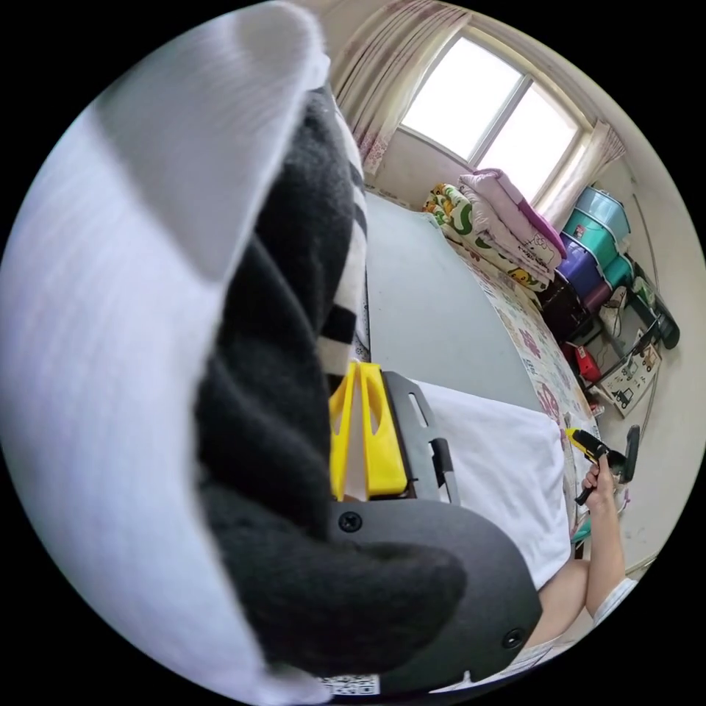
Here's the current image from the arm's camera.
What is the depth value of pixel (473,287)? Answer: 994 mm
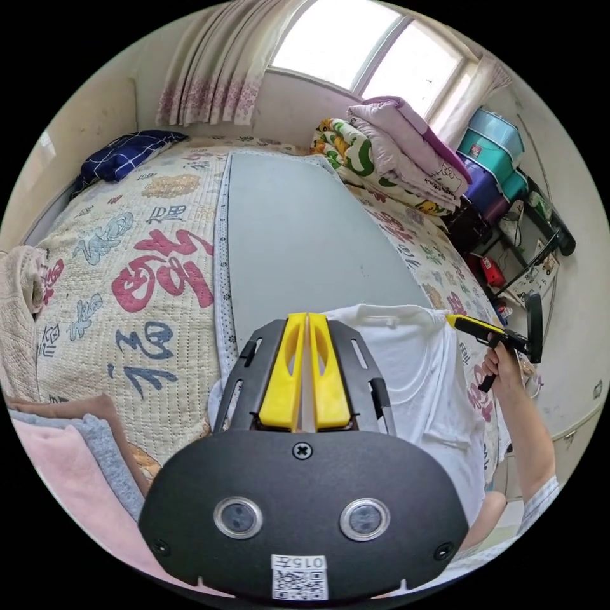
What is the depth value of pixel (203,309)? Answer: 395 mm
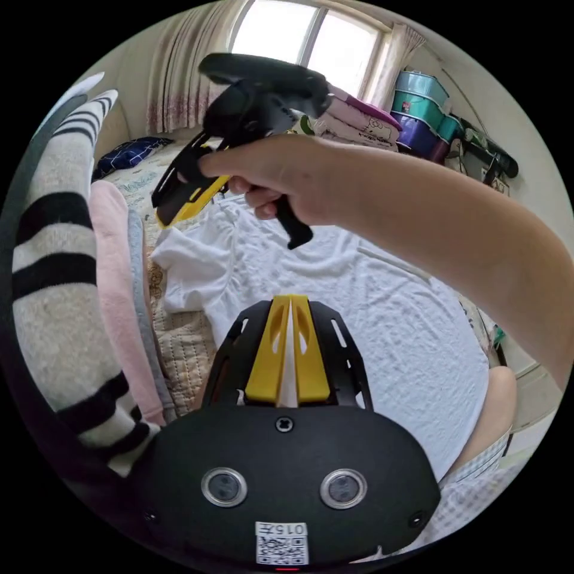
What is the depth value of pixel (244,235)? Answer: 453 mm
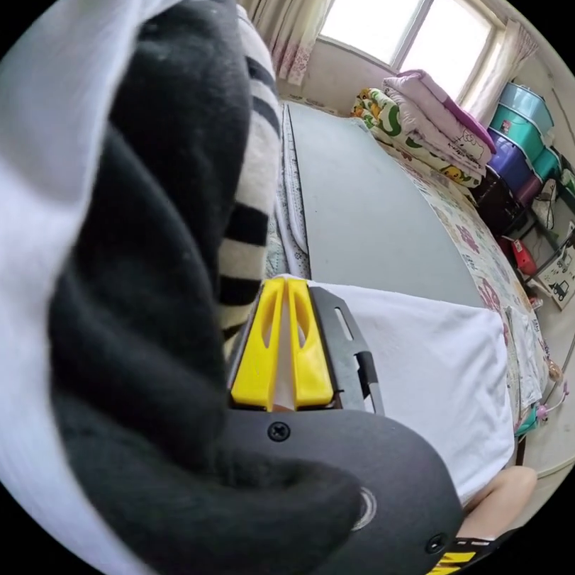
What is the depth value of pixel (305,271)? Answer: 401 mm
